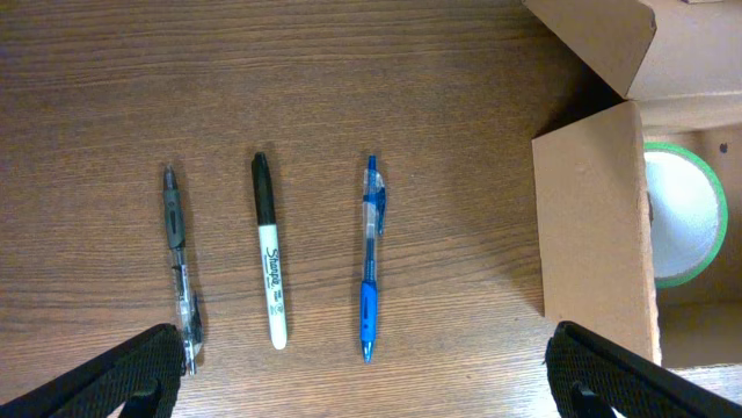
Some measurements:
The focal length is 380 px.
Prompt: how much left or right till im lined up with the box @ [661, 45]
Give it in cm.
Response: 14.2cm right.

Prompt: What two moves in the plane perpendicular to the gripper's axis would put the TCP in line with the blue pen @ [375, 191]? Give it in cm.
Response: The gripper should go 0.3cm right and 3.2cm down.

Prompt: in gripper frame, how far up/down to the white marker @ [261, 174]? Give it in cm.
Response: The gripper should go 2.0cm down.

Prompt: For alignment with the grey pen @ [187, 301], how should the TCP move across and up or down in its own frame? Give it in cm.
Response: Shift 12.7cm left and 9.9cm down.

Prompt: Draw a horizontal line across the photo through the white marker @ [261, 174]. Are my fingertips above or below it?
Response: In the photo, the fingertips are below the white marker @ [261, 174].

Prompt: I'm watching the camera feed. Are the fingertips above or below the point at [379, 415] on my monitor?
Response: The fingertips appear above the point at [379, 415] in the image.

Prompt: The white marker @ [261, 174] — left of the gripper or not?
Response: Yes

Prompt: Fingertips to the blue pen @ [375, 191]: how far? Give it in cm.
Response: Looks like 17.6cm.

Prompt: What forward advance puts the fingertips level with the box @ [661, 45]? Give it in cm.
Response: That'd be 12.8cm.

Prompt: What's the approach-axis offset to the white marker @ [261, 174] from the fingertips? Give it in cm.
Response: The white marker @ [261, 174] is 17.3cm ahead.

